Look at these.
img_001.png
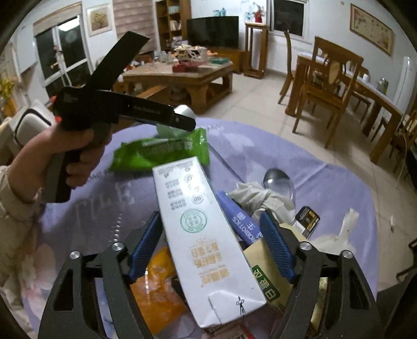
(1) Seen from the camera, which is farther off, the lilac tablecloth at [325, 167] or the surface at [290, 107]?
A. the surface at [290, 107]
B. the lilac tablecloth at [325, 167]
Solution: A
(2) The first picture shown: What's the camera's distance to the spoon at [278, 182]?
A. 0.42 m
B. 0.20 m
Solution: B
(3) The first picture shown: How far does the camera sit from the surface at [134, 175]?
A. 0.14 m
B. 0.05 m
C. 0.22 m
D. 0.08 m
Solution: C
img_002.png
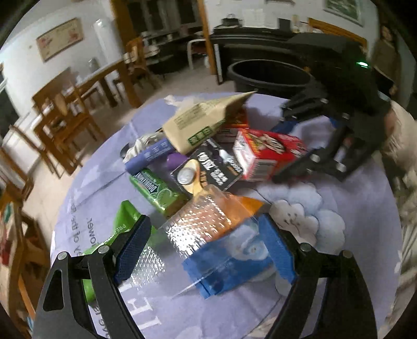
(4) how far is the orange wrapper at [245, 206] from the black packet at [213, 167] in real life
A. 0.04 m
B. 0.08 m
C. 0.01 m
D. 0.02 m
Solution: A
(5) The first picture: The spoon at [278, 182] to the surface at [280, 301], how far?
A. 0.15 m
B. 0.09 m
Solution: A
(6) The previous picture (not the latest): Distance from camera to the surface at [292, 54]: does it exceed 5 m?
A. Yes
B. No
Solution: B
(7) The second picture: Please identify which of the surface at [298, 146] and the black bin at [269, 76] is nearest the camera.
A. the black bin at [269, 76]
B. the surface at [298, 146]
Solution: B
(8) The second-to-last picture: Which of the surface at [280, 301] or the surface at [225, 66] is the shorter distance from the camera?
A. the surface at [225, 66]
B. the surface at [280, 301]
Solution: B
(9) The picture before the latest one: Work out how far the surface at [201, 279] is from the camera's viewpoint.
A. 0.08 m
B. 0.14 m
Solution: A
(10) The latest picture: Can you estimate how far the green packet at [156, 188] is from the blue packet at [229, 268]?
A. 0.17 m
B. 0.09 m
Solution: B
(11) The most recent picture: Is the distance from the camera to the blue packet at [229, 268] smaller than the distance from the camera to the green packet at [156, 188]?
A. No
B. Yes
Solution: B
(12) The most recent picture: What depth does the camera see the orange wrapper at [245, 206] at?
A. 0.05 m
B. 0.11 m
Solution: B
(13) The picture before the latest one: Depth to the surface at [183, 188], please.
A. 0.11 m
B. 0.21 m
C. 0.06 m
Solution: A
